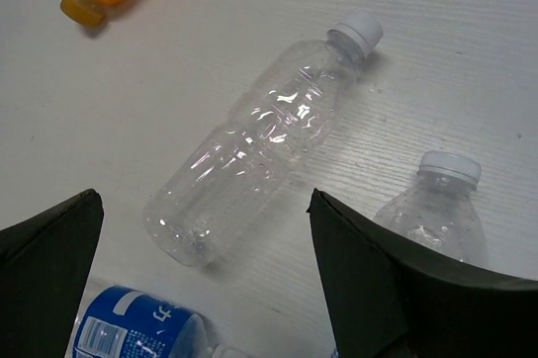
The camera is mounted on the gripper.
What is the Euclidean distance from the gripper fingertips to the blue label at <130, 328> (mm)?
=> 155 millimeters
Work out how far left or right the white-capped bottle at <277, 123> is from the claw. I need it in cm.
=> right: 4.4 centimeters
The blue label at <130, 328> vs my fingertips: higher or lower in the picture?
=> lower
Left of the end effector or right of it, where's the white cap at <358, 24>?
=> right
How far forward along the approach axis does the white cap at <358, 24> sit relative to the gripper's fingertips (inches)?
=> 6.0 inches
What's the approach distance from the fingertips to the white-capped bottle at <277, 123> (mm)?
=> 104 millimeters
